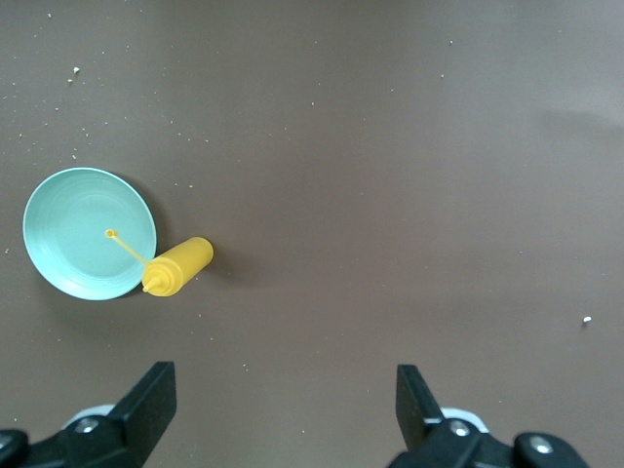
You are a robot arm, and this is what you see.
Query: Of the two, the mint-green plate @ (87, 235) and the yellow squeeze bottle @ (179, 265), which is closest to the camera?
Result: the yellow squeeze bottle
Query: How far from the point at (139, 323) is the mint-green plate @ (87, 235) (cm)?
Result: 15.8 centimetres
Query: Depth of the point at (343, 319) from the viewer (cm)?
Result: 59.0 centimetres
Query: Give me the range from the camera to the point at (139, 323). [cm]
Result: 59.9 centimetres
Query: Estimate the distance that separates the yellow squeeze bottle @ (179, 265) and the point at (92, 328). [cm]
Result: 27.6 centimetres
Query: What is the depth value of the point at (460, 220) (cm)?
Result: 56.0 centimetres
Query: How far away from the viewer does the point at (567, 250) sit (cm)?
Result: 56.4 centimetres
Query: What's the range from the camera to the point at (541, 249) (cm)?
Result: 56.5 centimetres
